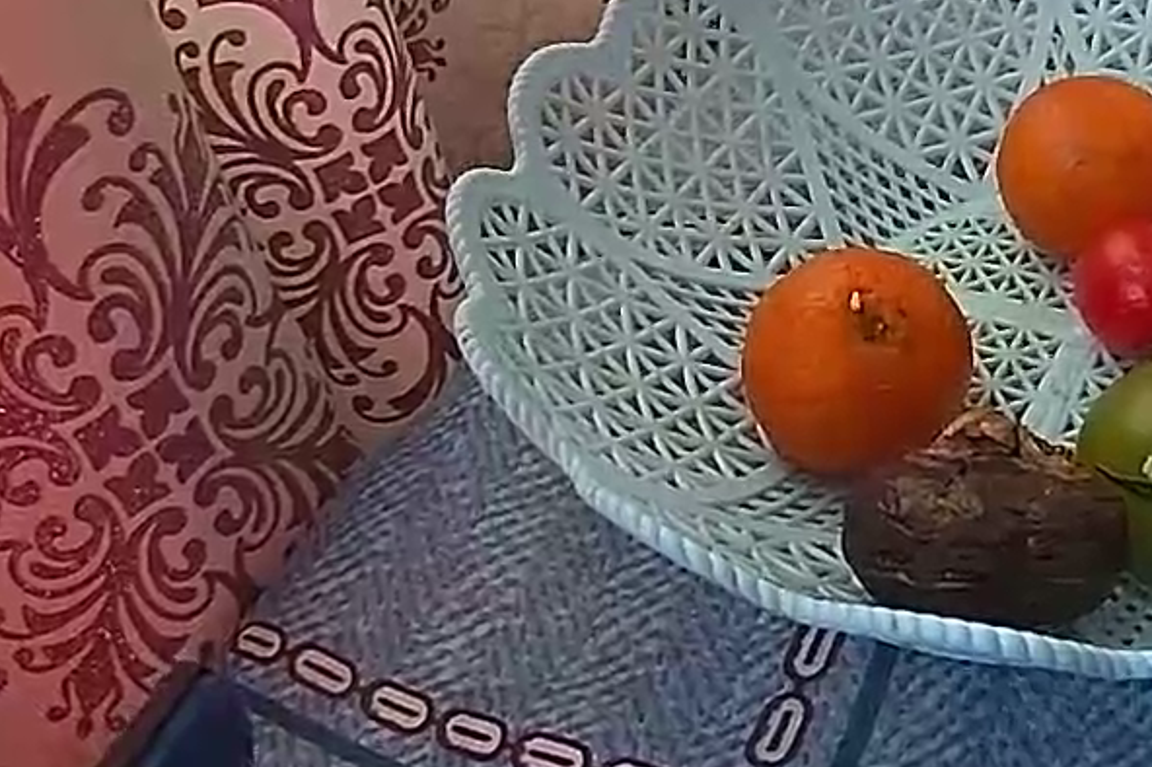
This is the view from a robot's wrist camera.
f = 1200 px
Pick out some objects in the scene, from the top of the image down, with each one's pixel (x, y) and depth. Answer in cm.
orange fruit: [857, 359], 18.8 cm
brown taro root: [991, 520], 14.5 cm

